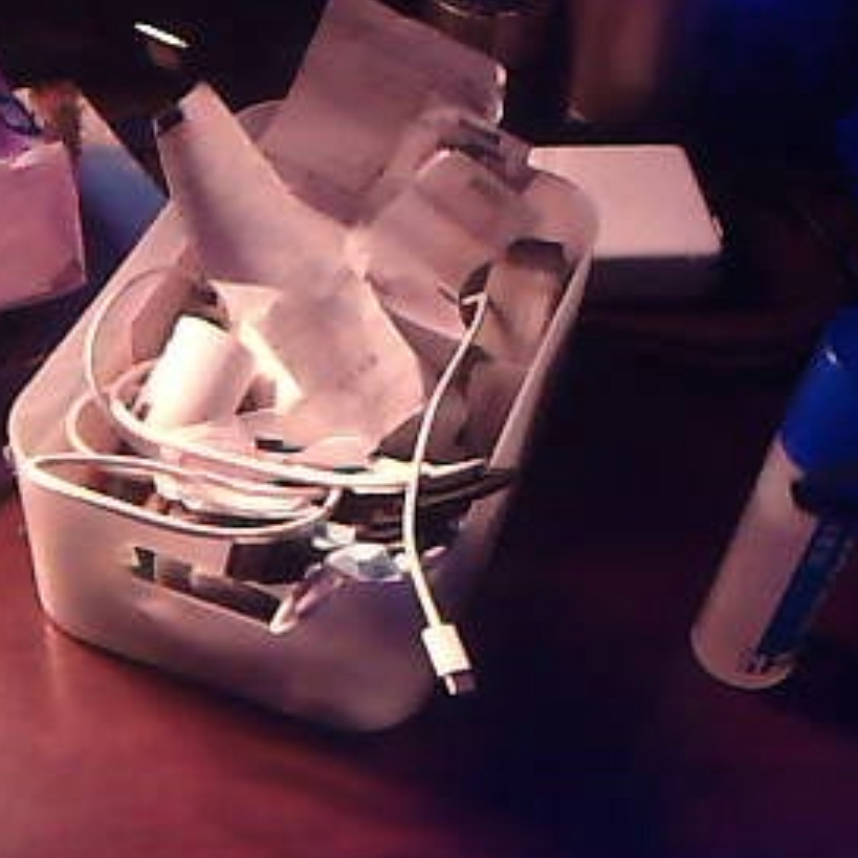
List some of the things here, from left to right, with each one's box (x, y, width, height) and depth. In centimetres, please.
white plastic basket: [9, 173, 588, 556], 47.1 cm
white cable: [82, 267, 402, 226], 48.1 cm
white box: [531, 145, 192, 157], 63.1 cm
white bottle: [691, 434, 161, 254], 46.8 cm

